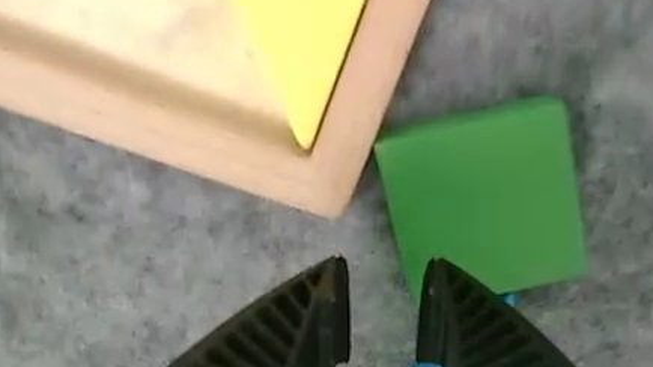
Width across the green square at (482,196), please.
A) 3.6 centimetres
B) 6.8 centimetres
-> A
camera to the green square at (482,196) distance pls
A) 12.7 centimetres
B) 8.4 centimetres
-> A
